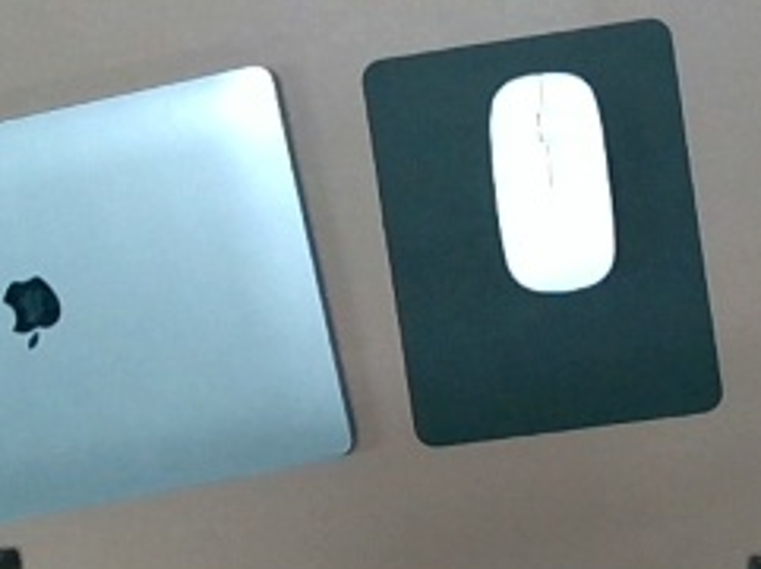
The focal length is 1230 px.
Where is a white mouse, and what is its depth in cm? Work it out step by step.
Location: (551, 156)
Opposite edges: (541, 73), (562, 293)
Apparent size = sqrt((562 - 541)**2 + (293 - 73)**2) = 221 px
Real size ~ 11.5 cm
Distance from the camera = focal length * real size / apparent size = 1230 * 11.5 / 221 = 64.0 cm
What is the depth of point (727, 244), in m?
0.64
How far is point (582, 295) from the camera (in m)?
0.64
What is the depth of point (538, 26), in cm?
63.8
